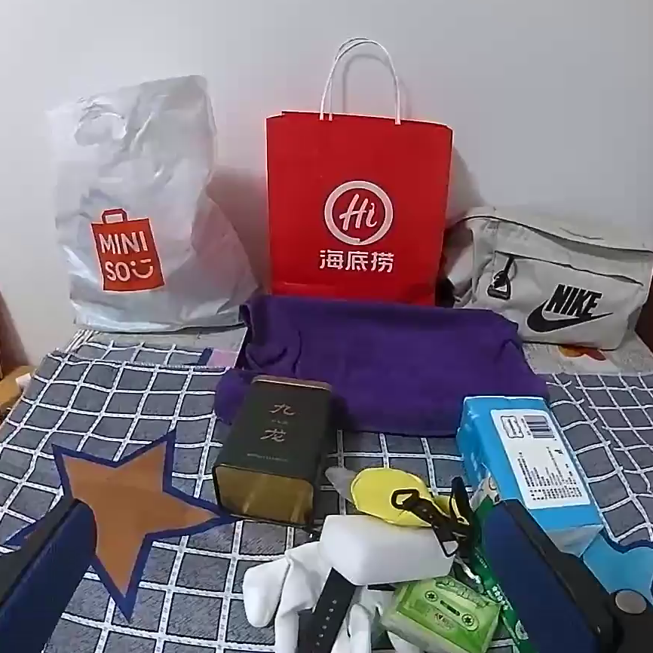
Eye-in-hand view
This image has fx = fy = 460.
If the Miniso plastic bag near (141, 210) were tagged 'large' and the dark tea tin near (273, 451) tagged 'small', would the tags be wrong? Format: JSON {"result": "no"}
If this picture were rotated 90 degrees counterclockwise, which of the white block near (386, 545) or the white glove would be further left? Format: JSON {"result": "the white block"}
Sweeping your eyes across from the left edge, would the blue tissue pack be seen before or after the midpoint? Format: JSON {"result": "after"}
In a frame centered on the grey Nike pouch near (548, 277) with image x pointing right, is the x coordinate of the yellow tag near (386, 492) negative or positive? Format: JSON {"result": "negative"}
If the white block near (386, 545) drifted to the left in the image and the blue tissue pack didn't move, would the two get closer horizontally? Format: JSON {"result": "no"}
Making a collage where they overlap and the real depth order is kept, which of the grey Nike pouch near (548, 277) or the blue tissue pack goes in front? Format: JSON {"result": "the blue tissue pack"}
